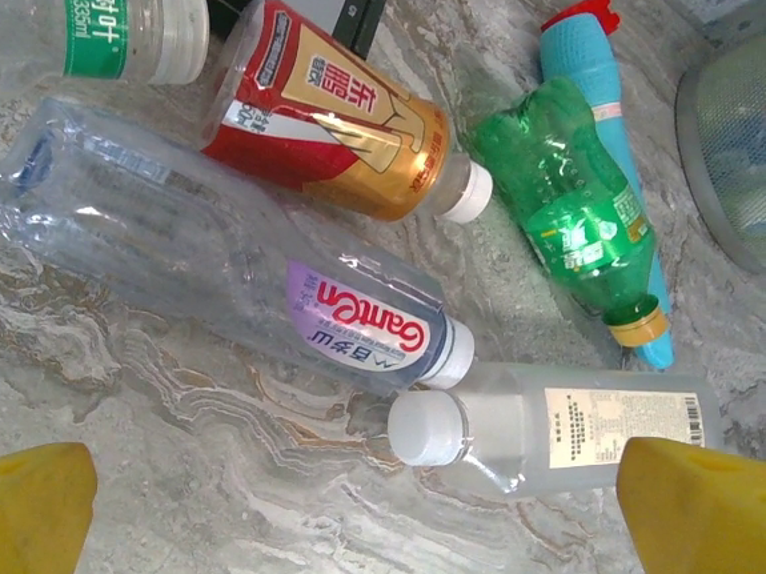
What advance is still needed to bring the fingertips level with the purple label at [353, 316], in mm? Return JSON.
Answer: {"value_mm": 90}
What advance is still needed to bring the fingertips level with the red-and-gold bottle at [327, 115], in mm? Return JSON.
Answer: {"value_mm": 128}
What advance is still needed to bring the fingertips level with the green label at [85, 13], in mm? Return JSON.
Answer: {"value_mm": 112}
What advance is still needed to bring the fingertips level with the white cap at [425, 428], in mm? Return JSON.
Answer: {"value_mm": 92}
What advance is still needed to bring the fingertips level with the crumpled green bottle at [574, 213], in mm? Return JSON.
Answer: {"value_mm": 196}
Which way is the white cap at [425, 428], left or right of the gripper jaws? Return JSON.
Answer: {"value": "right"}
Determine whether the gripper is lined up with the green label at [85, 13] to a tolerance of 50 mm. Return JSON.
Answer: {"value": false}
